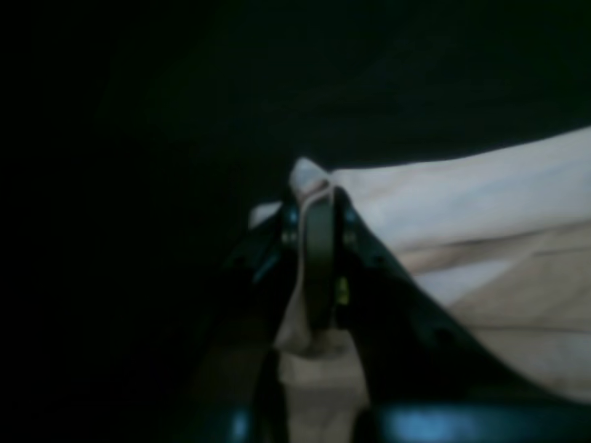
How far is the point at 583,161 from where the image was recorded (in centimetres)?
18.1

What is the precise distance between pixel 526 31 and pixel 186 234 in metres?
0.237

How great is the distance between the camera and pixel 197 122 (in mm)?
216

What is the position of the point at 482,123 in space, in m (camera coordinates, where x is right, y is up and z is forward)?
(0.110, 0.057, 0.191)

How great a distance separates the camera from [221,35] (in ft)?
0.696

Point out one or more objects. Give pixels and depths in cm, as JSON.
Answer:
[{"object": "T-shirt", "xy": [528, 203], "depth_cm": 17.3}]

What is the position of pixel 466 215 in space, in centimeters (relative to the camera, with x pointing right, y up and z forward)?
(9.1, 0.3, 17.4)

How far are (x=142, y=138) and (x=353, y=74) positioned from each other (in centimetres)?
13.9

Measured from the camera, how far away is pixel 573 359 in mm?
183

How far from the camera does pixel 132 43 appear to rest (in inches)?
8.69

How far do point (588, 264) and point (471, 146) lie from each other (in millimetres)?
95

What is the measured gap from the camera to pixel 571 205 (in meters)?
0.176

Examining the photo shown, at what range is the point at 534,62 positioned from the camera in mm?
185

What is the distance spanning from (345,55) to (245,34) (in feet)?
0.208

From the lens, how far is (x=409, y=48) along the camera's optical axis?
196 mm
